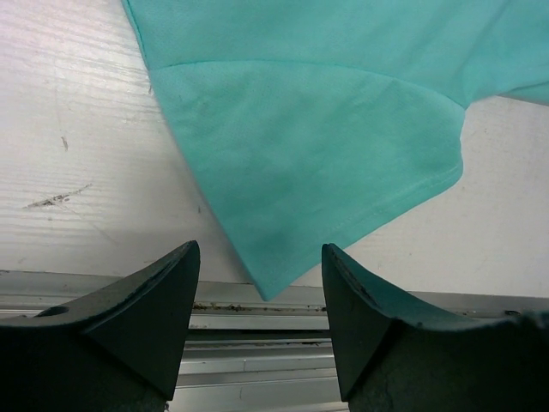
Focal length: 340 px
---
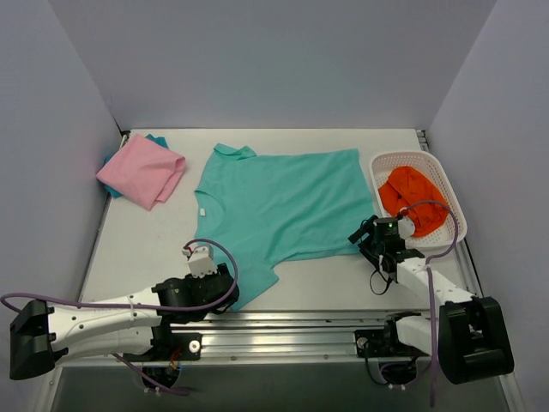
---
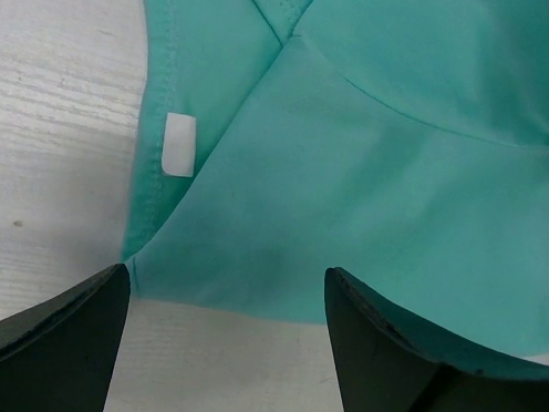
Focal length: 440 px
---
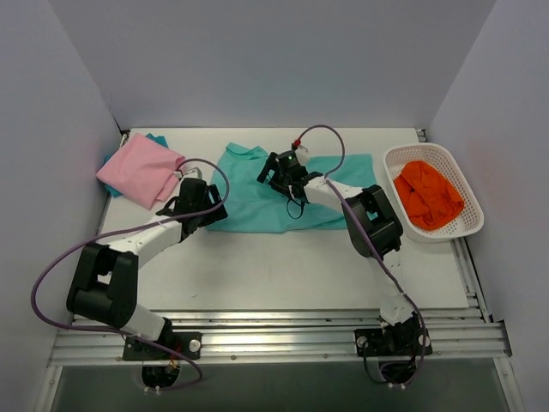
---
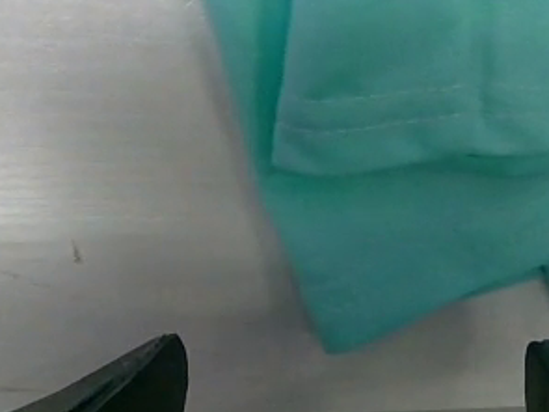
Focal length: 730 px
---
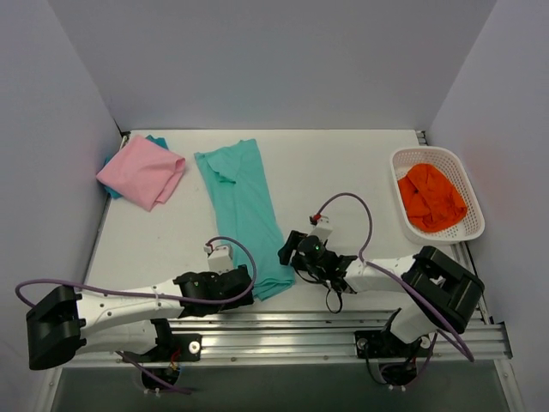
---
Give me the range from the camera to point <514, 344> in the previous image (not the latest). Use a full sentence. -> Relative to the camera, point <514, 344> in the previous image (not the latest) sits at a depth of 0.183 meters.
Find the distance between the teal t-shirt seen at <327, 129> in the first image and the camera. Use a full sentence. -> The depth of the teal t-shirt seen at <327, 129> in the first image is 0.197 meters.
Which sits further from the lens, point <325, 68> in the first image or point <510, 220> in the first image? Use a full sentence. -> Between point <510, 220> in the first image and point <325, 68> in the first image, the more distant from the lens is point <510, 220> in the first image.
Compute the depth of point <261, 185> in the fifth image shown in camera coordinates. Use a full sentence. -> The range from the camera to point <261, 185> in the fifth image shown is 0.163 meters.
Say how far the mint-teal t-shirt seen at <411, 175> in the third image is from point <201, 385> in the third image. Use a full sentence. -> Point <201, 385> in the third image lies at a distance from the mint-teal t-shirt seen at <411, 175> in the third image of about 0.150 meters.
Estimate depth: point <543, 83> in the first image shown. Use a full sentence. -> Point <543, 83> in the first image shown lies at roughly 0.224 meters from the camera.
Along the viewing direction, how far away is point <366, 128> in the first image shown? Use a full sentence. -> Along the camera's viewing axis, point <366, 128> in the first image shown is 0.203 meters out.
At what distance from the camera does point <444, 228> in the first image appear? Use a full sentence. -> The picture puts point <444, 228> in the first image at a depth of 0.239 meters.
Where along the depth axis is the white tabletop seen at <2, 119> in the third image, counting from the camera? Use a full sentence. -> The white tabletop seen at <2, 119> in the third image has a depth from the camera of 0.166 meters.
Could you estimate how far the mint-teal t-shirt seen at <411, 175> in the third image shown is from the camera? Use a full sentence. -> From where the picture was taken, the mint-teal t-shirt seen at <411, 175> in the third image shown is about 0.229 meters away.
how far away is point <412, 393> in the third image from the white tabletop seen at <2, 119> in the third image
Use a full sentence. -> Measured point to point, the white tabletop seen at <2, 119> in the third image and point <412, 393> in the third image are 0.174 meters apart.
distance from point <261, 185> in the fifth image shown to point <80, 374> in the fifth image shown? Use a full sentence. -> The straight-line distance between point <261, 185> in the fifth image shown and point <80, 374> in the fifth image shown is 0.060 meters.
